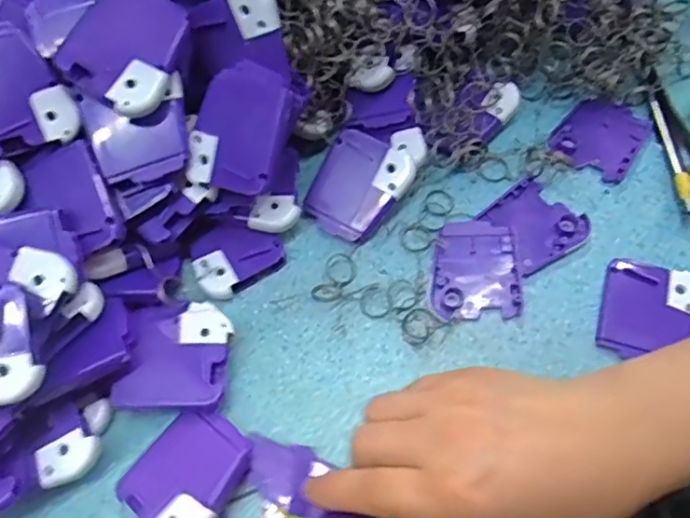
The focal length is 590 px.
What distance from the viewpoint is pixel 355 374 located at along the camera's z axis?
1.072 ft

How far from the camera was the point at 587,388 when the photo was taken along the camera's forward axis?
0.258m

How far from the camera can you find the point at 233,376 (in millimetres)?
325

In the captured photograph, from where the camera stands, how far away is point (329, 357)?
0.331 m

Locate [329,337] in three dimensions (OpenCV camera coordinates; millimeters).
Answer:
(-9, 45, 335)

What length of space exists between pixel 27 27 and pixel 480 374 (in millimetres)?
281

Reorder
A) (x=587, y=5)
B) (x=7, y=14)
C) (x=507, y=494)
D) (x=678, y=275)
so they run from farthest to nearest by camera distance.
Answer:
1. (x=587, y=5)
2. (x=678, y=275)
3. (x=7, y=14)
4. (x=507, y=494)

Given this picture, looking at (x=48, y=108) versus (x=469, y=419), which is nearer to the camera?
(x=469, y=419)

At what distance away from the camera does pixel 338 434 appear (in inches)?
12.27

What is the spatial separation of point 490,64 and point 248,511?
0.994 ft

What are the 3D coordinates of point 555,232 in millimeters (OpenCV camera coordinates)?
(126, -16, 354)

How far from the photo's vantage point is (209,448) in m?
0.293

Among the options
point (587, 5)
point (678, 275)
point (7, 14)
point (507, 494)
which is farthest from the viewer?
point (587, 5)

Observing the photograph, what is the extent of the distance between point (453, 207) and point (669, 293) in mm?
131

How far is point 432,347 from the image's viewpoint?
33.1cm

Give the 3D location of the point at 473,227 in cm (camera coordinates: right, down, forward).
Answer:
(7.7, -1.9, 35.7)

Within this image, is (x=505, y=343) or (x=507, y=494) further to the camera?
(x=505, y=343)

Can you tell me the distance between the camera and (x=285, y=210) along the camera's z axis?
346mm

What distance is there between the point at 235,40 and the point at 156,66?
49mm

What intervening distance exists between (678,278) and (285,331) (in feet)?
0.740

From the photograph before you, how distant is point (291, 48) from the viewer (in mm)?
345

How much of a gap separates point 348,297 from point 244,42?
6.00 inches
